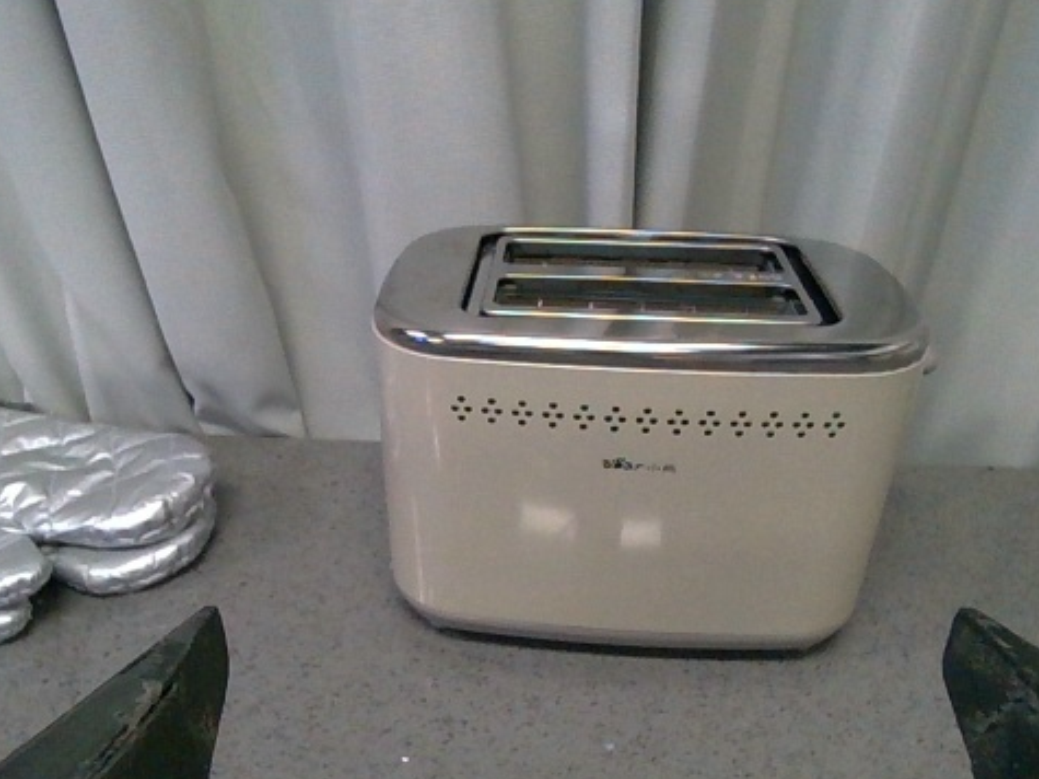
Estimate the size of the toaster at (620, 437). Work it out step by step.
True span: about 23.4 cm
Edges: (383, 429), (899, 447)
Span in pixels = sqrt((899 - 383)^2 + (447 - 429)^2) = 516 px
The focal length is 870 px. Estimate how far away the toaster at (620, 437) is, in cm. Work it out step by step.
Distance from the camera = focal length * true span / span in pixels = 870 * 23.4 / 516 = 39.5 cm
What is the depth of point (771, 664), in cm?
45.2
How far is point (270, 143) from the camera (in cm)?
58.0
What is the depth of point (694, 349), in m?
0.361
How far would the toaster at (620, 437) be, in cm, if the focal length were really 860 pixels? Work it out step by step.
Distance from the camera = focal length * true span / span in pixels = 860 * 23.4 / 516 = 39.0 cm
